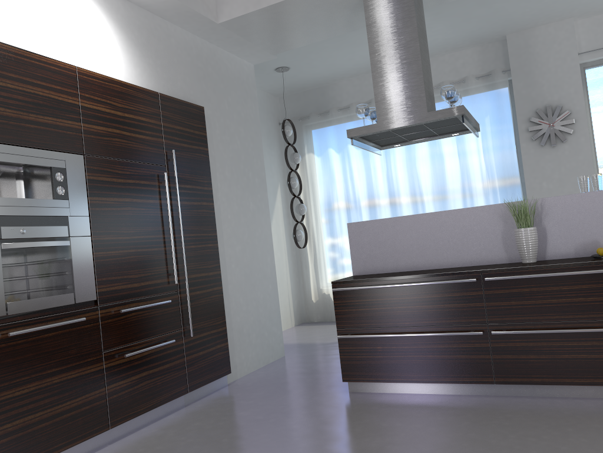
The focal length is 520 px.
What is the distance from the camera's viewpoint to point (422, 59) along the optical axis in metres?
4.26

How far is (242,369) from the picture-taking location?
490 centimetres

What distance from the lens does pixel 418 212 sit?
23.4 ft

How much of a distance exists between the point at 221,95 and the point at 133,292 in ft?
7.55

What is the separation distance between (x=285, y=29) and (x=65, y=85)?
89.9 inches

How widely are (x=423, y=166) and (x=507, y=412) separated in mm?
4364

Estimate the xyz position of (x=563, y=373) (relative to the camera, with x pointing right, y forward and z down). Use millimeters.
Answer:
(1653, 3291, 926)

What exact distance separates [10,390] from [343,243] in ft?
17.4

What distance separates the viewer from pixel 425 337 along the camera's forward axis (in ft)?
12.1

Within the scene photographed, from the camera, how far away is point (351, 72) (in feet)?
24.1

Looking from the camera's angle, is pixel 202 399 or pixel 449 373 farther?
pixel 202 399

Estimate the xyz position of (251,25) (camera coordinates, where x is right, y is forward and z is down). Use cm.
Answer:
(-46, 478, -183)

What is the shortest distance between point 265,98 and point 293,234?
2.33 m

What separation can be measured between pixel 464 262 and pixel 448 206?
10.1 feet

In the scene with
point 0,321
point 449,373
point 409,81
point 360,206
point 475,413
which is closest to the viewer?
point 0,321

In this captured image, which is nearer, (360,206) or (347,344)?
(347,344)

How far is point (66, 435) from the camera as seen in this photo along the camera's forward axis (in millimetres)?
3090

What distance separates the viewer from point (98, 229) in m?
3.48

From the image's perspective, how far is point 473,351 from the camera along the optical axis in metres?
3.53

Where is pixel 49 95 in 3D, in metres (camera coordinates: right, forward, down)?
(-1.58, 3.26, -0.81)

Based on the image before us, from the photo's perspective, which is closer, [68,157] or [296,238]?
[68,157]

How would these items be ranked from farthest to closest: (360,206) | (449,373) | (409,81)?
(360,206) > (409,81) > (449,373)

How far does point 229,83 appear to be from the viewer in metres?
5.28
